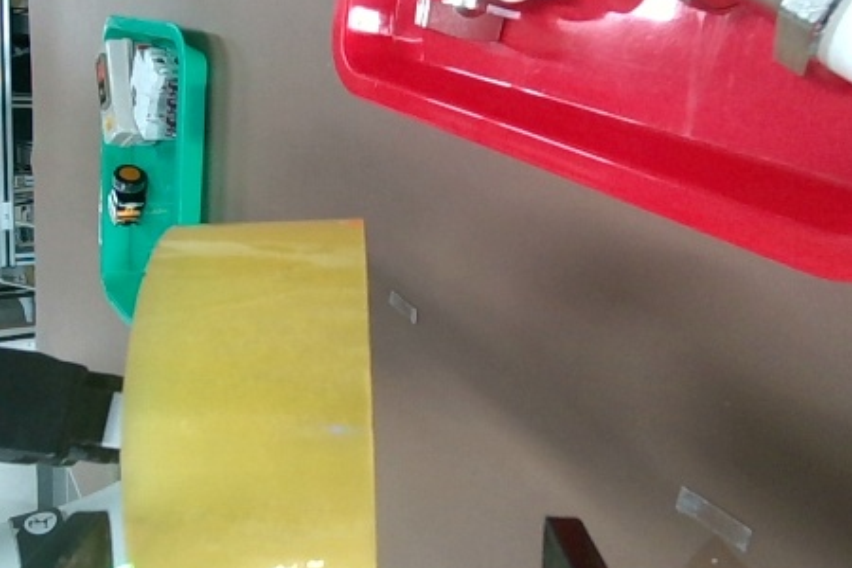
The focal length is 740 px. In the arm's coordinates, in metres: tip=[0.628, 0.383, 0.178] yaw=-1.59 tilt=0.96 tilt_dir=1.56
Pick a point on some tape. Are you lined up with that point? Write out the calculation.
Tape: pixel (256, 434)
Going straight down, the gripper lands at: (335, 532)
Error right in the picture ≈ -0.004 m
Error up in the picture ≈ 0.026 m
Picture right, in the arm's axes = (cos(yaw), sin(yaw)) = (cos(-1.59), sin(-1.59)) = (-0.019, -1.000)
Picture up, in the arm's axes = (-sin(yaw), cos(yaw)) = (1.000, -0.019)
Move = error right * picture right + error up * picture up = -0.004 * (-0.019, -1.000) + 0.026 * (1.000, -0.019) = (0.026, 0.004) m
New position = tip + move = (0.628, 0.383) + (0.026, 0.004) = (0.654, 0.387) m
Distance to move = sqrt(0.026^2 + 0.004^2) = 0.026 m
Lined up (within 0.02 m)? 0.026 >= 0.02, so no
